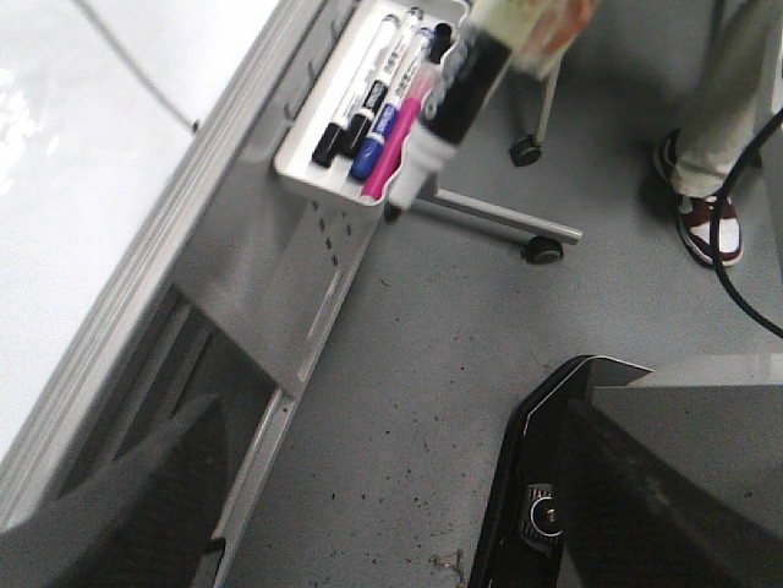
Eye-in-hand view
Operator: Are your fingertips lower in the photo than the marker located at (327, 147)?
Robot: yes
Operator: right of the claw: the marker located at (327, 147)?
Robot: no
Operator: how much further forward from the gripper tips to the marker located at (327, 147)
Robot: about 0.355 m
